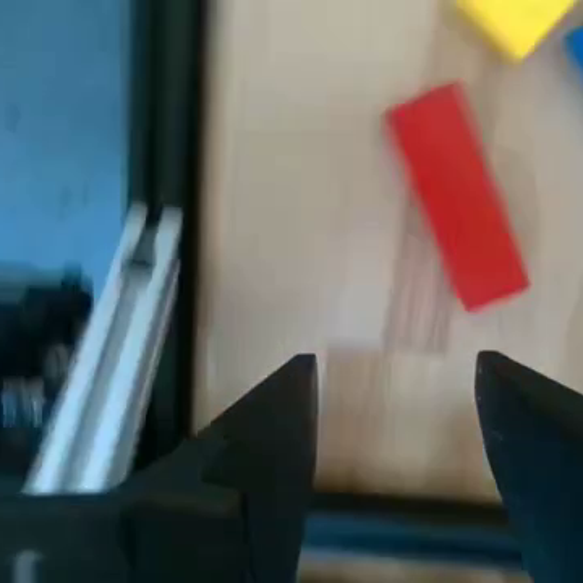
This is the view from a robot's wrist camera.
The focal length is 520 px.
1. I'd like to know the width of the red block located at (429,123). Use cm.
About 2.5cm, judging by the image.
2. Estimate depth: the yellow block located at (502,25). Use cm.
Depth: 16.0cm.
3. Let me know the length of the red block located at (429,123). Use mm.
close to 74mm
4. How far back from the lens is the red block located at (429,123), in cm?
Close to 17.3cm.
